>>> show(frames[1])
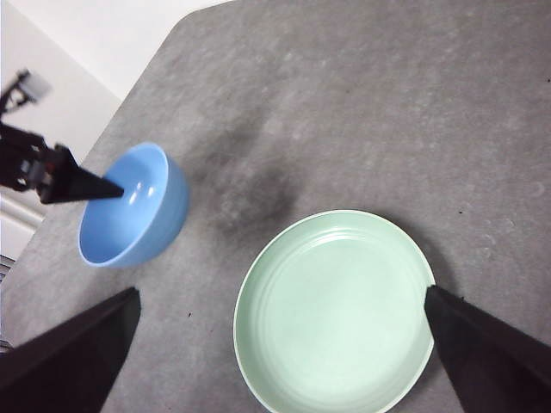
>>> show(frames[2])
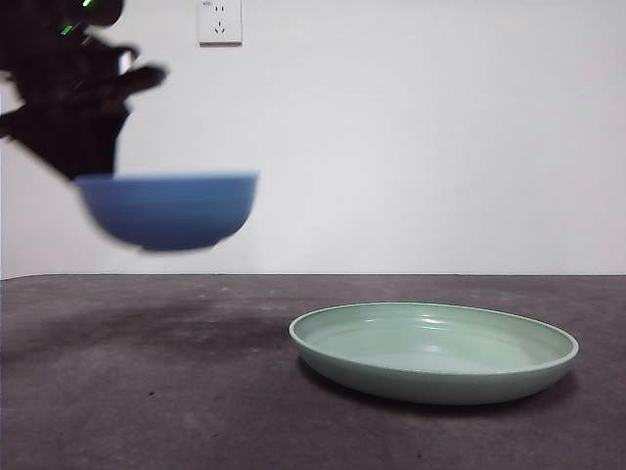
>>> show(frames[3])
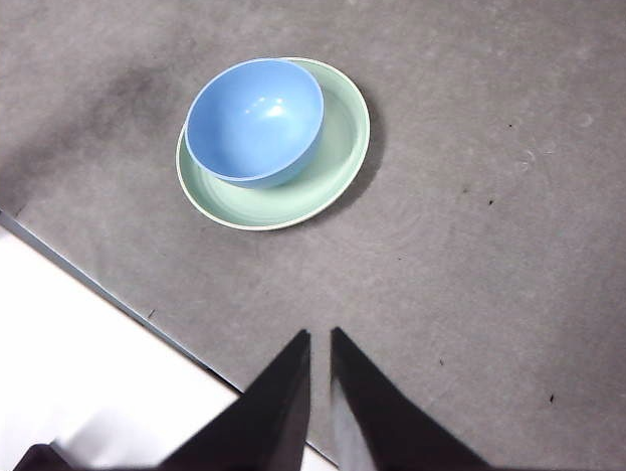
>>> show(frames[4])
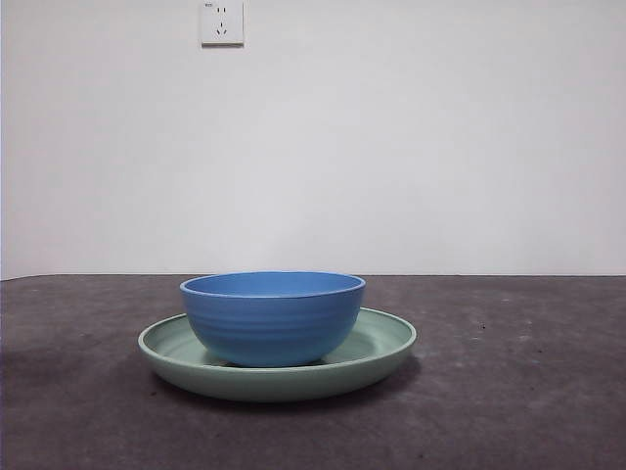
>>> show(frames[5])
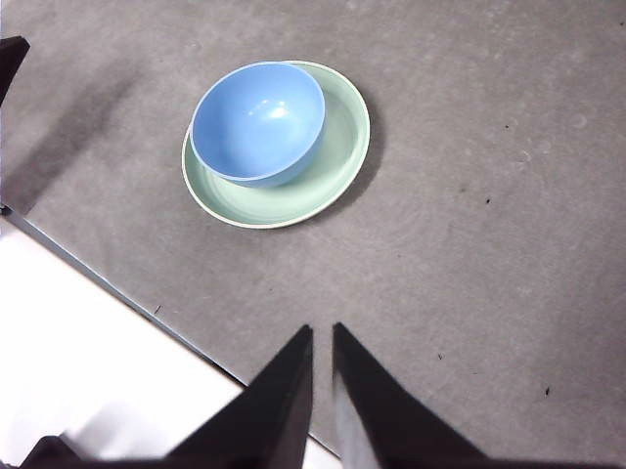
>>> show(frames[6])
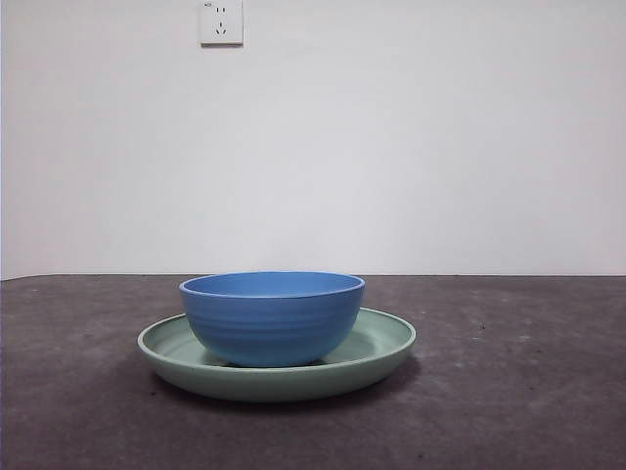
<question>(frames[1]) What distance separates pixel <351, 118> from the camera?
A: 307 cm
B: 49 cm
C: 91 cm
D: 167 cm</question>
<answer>B</answer>
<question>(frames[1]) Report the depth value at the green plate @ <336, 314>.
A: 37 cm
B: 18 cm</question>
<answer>A</answer>
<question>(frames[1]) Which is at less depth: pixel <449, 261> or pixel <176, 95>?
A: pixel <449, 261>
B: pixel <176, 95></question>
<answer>A</answer>
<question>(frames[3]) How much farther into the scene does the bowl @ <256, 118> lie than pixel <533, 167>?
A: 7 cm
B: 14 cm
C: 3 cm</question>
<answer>A</answer>
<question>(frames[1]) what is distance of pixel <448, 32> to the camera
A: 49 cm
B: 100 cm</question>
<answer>A</answer>
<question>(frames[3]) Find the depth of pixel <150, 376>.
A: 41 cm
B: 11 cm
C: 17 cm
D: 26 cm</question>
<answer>A</answer>
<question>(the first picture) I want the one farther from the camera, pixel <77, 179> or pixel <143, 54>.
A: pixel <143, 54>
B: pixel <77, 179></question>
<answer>A</answer>
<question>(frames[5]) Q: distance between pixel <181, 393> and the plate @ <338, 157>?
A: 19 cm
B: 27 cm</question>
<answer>B</answer>
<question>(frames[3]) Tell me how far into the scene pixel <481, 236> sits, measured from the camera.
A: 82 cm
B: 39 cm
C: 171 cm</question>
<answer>B</answer>
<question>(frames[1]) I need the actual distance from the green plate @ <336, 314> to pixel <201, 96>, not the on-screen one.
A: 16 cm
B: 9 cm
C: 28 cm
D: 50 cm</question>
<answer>D</answer>
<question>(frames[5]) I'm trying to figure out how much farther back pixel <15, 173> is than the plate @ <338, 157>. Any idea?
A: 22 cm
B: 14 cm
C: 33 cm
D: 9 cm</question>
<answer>D</answer>
